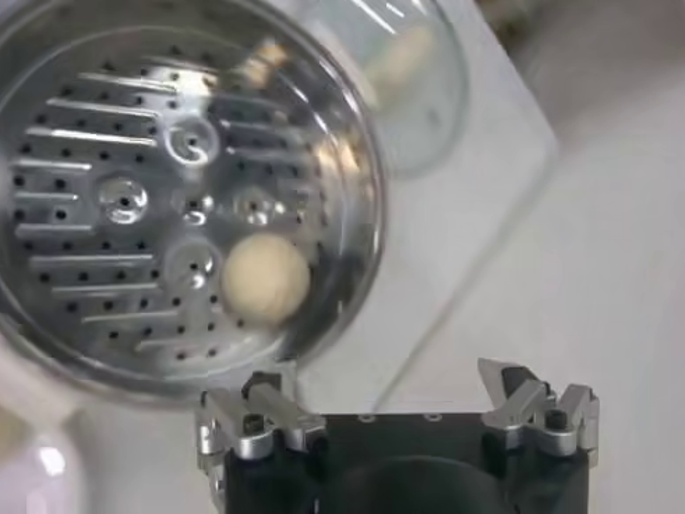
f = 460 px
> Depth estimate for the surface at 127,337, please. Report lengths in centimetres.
Depth: 37.2 centimetres.
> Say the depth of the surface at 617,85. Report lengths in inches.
I'd estimate 33.5 inches.
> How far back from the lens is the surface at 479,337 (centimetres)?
I'd say 60.6 centimetres.
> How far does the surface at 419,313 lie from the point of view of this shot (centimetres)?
About 66.1 centimetres.
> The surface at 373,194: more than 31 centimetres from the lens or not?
yes
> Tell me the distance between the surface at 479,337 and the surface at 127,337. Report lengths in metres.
They're about 0.427 metres apart.
